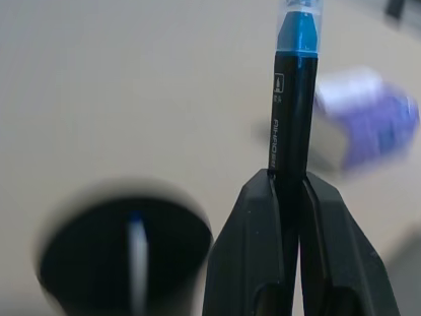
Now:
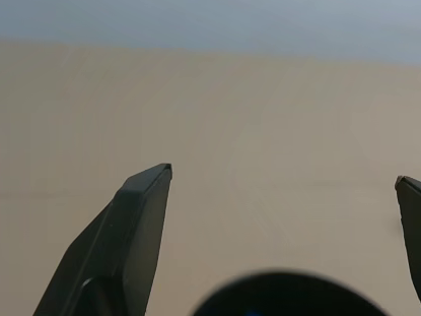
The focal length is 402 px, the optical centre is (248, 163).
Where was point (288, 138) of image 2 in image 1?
[156, 75]
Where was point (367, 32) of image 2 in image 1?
out of view
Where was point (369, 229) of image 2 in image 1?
[229, 145]
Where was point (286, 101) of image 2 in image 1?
[152, 36]
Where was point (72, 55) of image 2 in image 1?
out of view
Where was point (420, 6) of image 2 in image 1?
out of view
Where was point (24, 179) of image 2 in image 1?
out of view
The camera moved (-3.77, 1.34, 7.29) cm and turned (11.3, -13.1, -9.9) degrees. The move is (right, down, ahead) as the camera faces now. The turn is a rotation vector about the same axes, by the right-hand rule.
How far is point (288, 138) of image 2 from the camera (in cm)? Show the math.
Match in image 1: (156, 75)
Lens distortion: small
With the camera's turn undone = (156, 75) rotated by (-11.3, 13.1, 9.9) degrees = (259, 151)
Disparity in x = 259 - 288 = -29 px
Pixels from centre = 259 - 248 = 11 px
Depth = (focal length × move right - pixels from centre × move ahead) / disparity = (402 × (-3.77) - 11 × 7.29) / (-29) = (-1515.54 - 80.19) / (-29) = -1595.73 / (-29) = 55.0 cm
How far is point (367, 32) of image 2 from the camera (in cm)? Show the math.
Match in image 1: out of view, so can't triangulate
Depth by eye ≈ 105.3 cm
